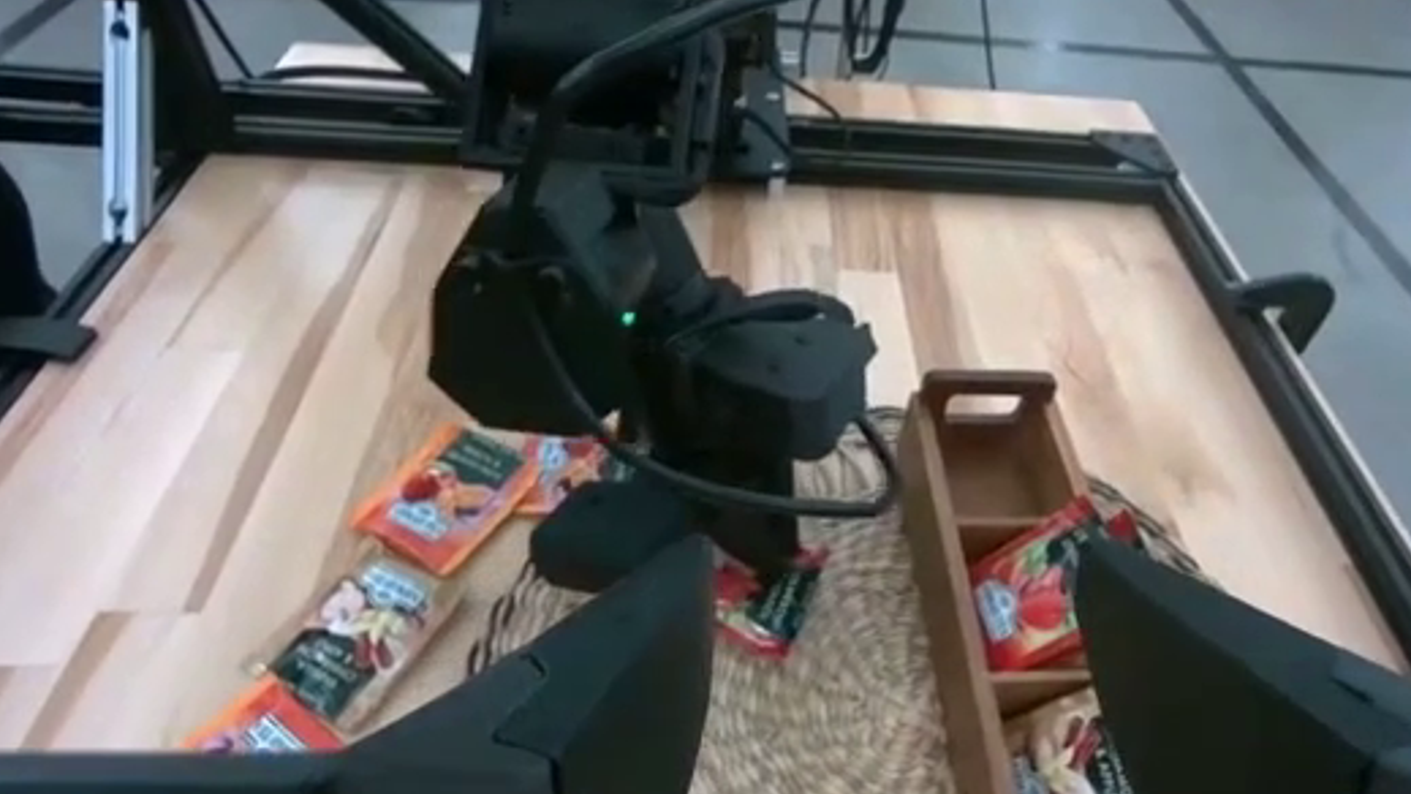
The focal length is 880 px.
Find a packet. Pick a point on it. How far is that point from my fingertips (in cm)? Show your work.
Where the fingertips would meet: pixel (899, 565), depth ≈ 10.9 cm
Packet: pixel (439, 507), depth ≈ 44.0 cm
Ahead = object depth - fingertip depth = 44.0 - 10.9 = 33.1 cm
Right of the fingertips ≈ -19.8 cm
Down from the fingertips ≈ 2.7 cm
Distance = √(ahead² + right² + down²) = √(33.1² + (-19.8)² + 2.7²) = 38.7 cm
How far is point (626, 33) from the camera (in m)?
0.285
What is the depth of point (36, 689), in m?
0.362
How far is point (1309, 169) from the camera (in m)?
2.512
